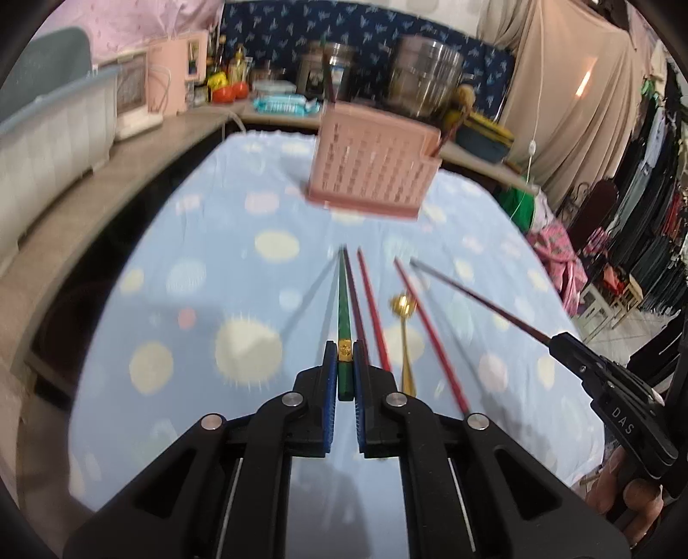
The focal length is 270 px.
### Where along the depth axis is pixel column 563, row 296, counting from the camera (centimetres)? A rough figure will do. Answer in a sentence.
The distance between the camera and pixel column 563, row 296 comes out to 84 cm.

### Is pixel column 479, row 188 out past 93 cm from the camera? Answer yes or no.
No.

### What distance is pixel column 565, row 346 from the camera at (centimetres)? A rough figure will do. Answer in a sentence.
The distance from the camera to pixel column 565, row 346 is 14 cm.

